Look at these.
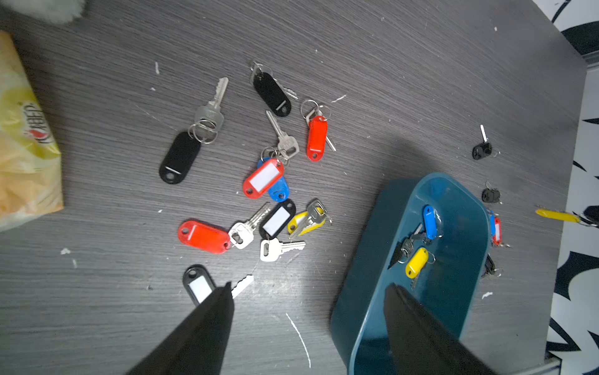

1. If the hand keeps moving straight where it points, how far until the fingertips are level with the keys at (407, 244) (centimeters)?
17.1 centimetres.
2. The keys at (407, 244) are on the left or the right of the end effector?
Right.
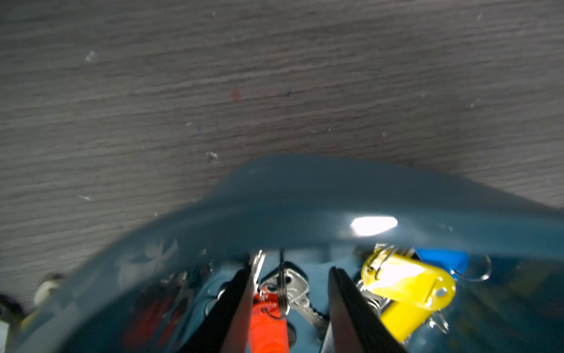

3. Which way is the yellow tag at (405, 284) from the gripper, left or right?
Right.
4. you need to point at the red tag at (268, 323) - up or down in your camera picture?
Down.
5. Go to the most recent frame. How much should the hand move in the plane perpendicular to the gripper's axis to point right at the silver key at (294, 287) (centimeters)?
Right by 0.5 centimetres; down by 1.3 centimetres.
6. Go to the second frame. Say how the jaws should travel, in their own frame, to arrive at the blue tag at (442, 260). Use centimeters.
Right by 7.7 centimetres; up by 0.7 centimetres; forward by 0.6 centimetres.
